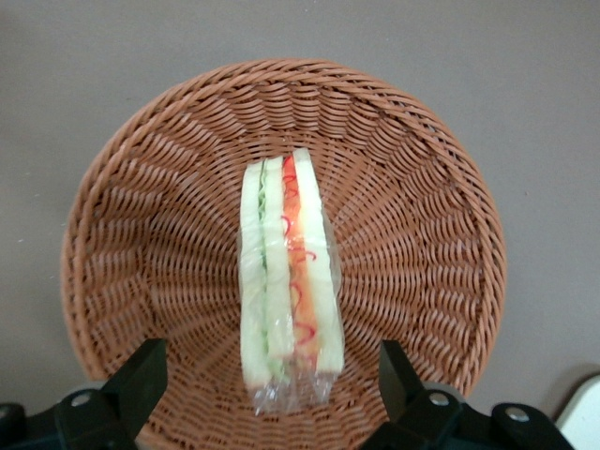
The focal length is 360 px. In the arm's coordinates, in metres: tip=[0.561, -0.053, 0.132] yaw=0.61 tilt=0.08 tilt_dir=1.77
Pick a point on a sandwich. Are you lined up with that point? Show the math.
Sandwich: at (286, 272)
Going straight down, the gripper lands at: (276, 333)
Offset right in the image ≈ 0.005 m
Offset up in the image ≈ 0.028 m
Image right, in the arm's axes = (cos(yaw), sin(yaw)) = (cos(0.61), sin(0.61)) = (0.820, 0.573)
Image up, in the arm's axes = (-sin(yaw), cos(yaw)) = (-0.573, 0.820)
Move = offset right · image right + offset up · image up = 0.005 · (0.820, 0.573) + 0.028 · (-0.573, 0.820) = (-0.012, 0.026) m
Goal = tip + move = (0.561, -0.053) + (-0.012, 0.026) = (0.549, -0.027) m
Distance to move = √((-0.012)² + 0.026²) = 0.029 m
Lined up (within 0.02 m)? 0.029 ≥ 0.02, so no
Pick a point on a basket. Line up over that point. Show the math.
Basket: at (412, 216)
Going straight down, the gripper lands at: (276, 333)
Offset right in the image ≈ 0.103 m
Offset up in the image ≈ 0.051 m
Image right, in the arm's axes = (cos(yaw), sin(yaw)) = (cos(0.61), sin(0.61)) = (0.820, 0.573)
Image up, in the arm's axes = (-sin(yaw), cos(yaw)) = (-0.573, 0.820)
Move = offset right · image right + offset up · image up = 0.103 · (0.820, 0.573) + 0.051 · (-0.573, 0.820) = (0.055, 0.101) m
Goal = tip + move = (0.561, -0.053) + (0.055, 0.101) = (0.616, 0.048) m
Distance to move = √(0.055² + 0.101²) = 0.115 m
Lined up before the move (within 0.02 m)? 0.115 ≥ 0.02, so no
